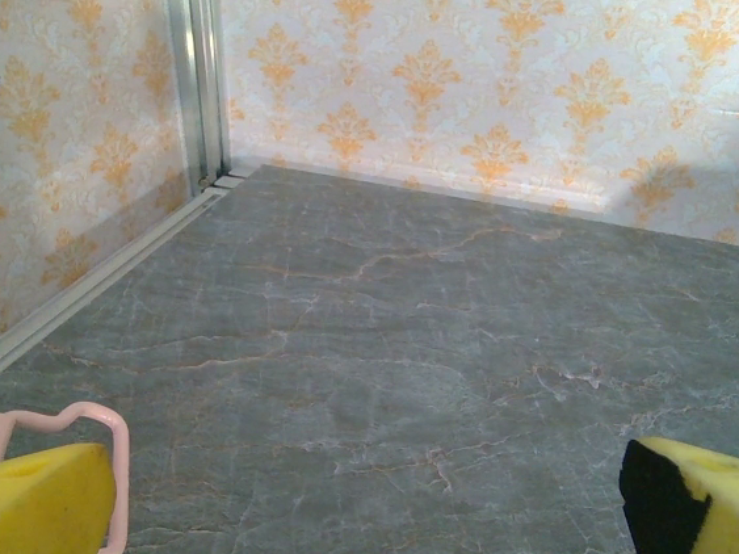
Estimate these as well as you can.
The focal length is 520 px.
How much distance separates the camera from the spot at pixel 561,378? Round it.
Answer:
28 cm
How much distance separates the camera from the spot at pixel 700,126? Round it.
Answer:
43 cm
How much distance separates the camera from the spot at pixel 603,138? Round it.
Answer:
45 cm
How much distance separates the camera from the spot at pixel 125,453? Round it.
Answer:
14 cm
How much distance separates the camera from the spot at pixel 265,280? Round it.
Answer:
35 cm
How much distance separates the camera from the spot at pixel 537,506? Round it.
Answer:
22 cm
